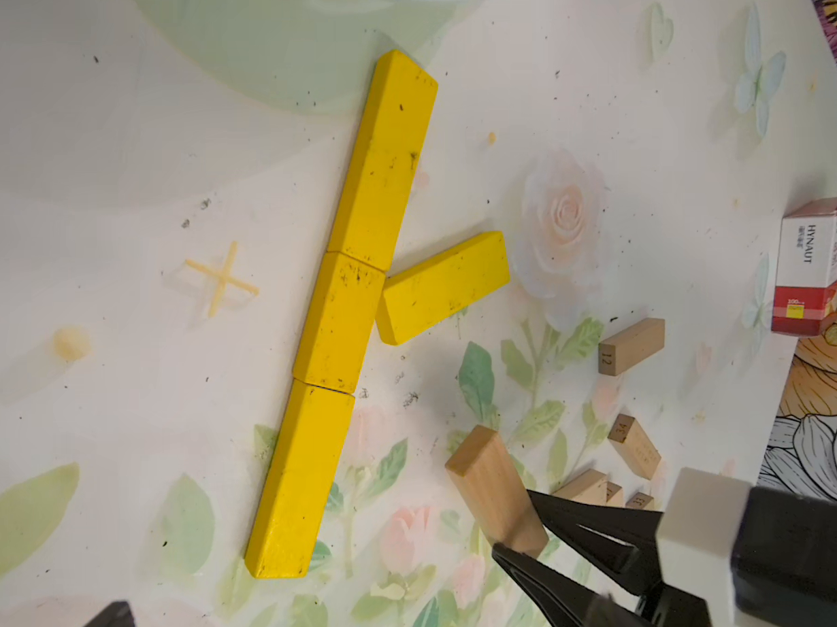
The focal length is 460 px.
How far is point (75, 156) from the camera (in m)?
0.164
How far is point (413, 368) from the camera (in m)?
0.265
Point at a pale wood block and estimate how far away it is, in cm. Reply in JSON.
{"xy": [482, 470], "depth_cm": 22.9}
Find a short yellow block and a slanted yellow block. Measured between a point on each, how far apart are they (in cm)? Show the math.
Short yellow block: pixel (350, 283), depth ≈ 21.7 cm
Slanted yellow block: pixel (400, 101), depth ≈ 21.5 cm
Difference across the image ≈ 8.3 cm
Depth difference = 21.7 − 21.5 = 0.2 cm
Straight-line distance = √(difference across the image² + depth difference²) = √(8.3² + 0.2²) = 8.3 cm
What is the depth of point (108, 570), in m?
0.194
